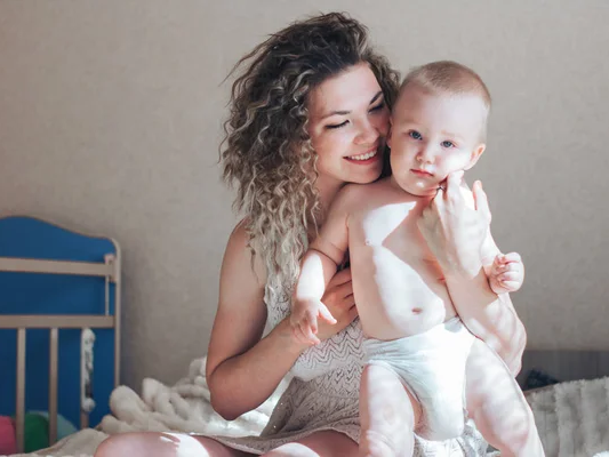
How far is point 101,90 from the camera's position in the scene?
8.31 ft

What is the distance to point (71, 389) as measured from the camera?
8.05ft

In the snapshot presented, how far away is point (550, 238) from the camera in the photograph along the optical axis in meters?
2.08

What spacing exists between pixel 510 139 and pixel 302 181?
3.47 ft

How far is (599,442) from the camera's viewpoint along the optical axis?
1442 millimetres

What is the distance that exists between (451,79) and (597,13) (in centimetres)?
114

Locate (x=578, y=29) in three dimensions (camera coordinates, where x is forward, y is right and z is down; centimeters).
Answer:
(204, 68, -49)

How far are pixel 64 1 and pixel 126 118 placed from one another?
42 centimetres

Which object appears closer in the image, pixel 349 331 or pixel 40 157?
pixel 349 331

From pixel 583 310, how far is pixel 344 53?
1.16 m

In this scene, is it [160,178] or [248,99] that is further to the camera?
[160,178]

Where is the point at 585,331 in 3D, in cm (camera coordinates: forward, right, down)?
(207, 70, 26)

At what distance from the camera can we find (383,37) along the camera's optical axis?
2.22m

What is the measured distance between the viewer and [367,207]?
1114 mm

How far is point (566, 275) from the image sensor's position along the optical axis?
6.80 ft

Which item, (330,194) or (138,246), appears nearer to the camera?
(330,194)

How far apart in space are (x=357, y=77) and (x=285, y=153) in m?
0.15

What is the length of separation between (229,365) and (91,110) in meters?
1.49

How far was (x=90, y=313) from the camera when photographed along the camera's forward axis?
2.45 meters

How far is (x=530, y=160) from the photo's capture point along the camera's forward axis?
208 cm

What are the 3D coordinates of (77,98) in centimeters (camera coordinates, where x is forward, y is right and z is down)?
(255, -70, -40)
